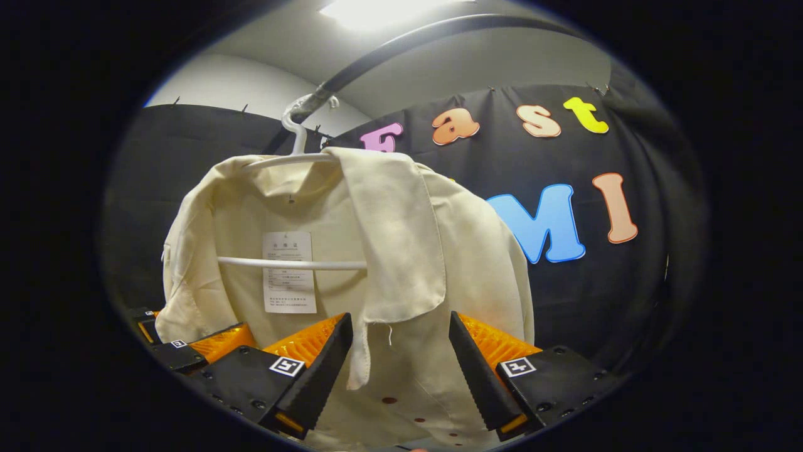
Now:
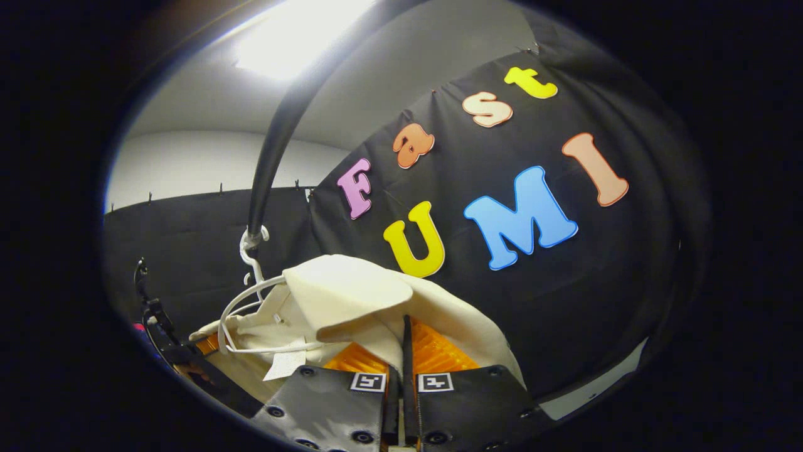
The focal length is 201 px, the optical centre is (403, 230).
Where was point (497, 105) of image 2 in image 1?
[549, 122]
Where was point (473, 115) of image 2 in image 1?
[523, 121]
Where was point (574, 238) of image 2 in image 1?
[578, 261]
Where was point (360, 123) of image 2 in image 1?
[398, 99]
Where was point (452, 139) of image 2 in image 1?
[496, 134]
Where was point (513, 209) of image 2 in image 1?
[532, 216]
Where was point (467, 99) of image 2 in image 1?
[523, 107]
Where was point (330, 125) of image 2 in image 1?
[369, 90]
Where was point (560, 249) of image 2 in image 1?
[563, 267]
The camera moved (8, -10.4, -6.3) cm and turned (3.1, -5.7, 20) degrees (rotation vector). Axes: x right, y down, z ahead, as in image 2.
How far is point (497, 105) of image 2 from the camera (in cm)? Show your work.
Same point in image 1: (549, 122)
Lens distortion: too large to triangulate
Estimated depth ≈ 60.9 cm
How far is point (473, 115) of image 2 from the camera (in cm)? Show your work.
Same point in image 1: (523, 121)
Lens distortion: too large to triangulate
Estimated depth ≈ 68.0 cm
